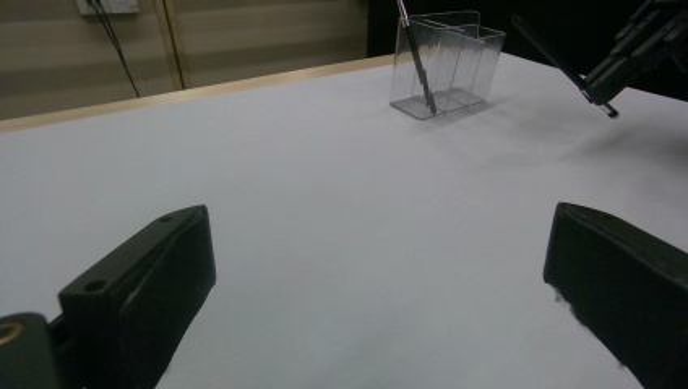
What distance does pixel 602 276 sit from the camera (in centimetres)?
7.5

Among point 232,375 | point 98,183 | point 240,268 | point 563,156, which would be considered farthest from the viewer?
point 563,156

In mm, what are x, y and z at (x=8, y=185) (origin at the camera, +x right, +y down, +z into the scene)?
(-260, -8, 271)

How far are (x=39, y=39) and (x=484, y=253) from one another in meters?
1.418

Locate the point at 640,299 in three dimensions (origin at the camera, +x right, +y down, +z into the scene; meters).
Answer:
(0.056, 0.020, 0.067)

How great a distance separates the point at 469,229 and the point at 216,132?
0.261m

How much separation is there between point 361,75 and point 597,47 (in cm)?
72.1

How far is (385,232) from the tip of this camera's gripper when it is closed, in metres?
0.140

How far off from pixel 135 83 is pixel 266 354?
4.693 feet

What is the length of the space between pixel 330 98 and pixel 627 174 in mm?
326

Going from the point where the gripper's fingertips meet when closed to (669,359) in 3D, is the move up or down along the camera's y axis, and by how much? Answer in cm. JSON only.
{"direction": "down", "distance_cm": 2.1}

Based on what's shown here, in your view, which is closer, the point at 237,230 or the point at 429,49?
the point at 237,230

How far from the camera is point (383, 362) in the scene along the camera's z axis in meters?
0.174

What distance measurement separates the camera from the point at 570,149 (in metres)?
0.368

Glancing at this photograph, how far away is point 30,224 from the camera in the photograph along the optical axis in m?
0.239

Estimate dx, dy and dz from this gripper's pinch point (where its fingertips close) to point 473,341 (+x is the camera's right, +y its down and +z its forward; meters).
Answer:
(0.059, 0.070, 0.072)

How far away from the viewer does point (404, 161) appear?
33.2 centimetres

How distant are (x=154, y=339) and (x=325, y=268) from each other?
158mm

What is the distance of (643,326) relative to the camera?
0.066 metres

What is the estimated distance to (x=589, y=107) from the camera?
1.522 feet

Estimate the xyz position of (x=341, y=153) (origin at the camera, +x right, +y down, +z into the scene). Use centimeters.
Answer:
(-0.3, -4.0, 33.9)

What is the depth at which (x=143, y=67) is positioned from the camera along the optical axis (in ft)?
4.232

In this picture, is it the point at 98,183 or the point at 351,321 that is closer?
the point at 351,321

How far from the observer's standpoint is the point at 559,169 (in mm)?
335

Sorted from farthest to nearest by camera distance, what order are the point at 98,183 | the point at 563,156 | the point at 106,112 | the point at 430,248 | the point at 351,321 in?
the point at 106,112, the point at 563,156, the point at 98,183, the point at 430,248, the point at 351,321

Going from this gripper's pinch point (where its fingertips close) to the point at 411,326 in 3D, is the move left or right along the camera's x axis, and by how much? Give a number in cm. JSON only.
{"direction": "right", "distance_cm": 2.7}

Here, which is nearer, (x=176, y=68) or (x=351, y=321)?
(x=351, y=321)
